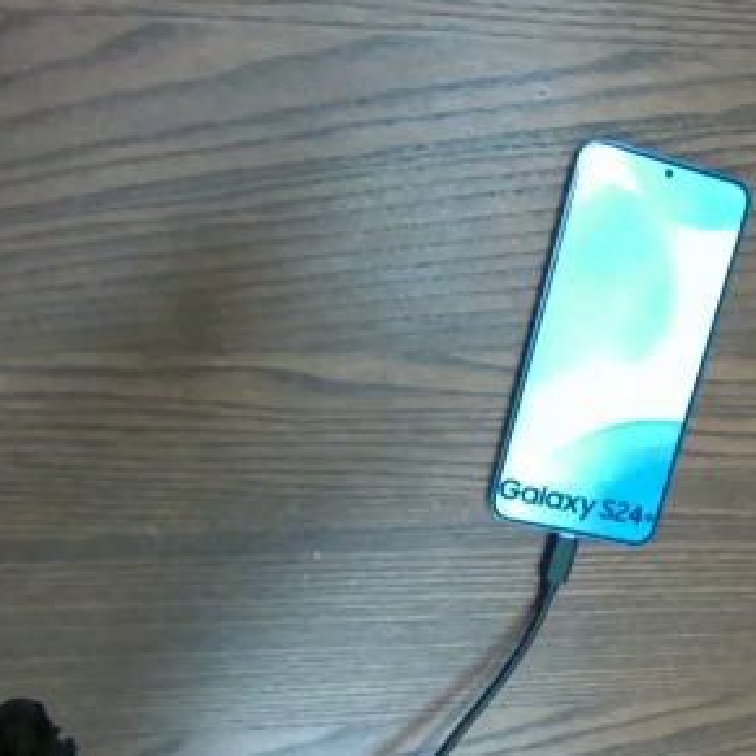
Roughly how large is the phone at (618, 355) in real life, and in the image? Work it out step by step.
True size ≈ 15.8 cm
Endpoints: (573, 534), (669, 159)
Apparent size = √((669 - 573)² + (534 - 159)²) = 387 px
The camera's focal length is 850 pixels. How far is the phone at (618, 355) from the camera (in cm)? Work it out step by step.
Depth = focal length × true size / apparent size = 850 × 15.8 / 387 = 34.7 cm
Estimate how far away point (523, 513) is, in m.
0.36
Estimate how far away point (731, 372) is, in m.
0.37
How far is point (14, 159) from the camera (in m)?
0.30
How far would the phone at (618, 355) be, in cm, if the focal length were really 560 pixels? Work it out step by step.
Depth = focal length × true size / apparent size = 560 × 15.8 / 387 = 22.9 cm
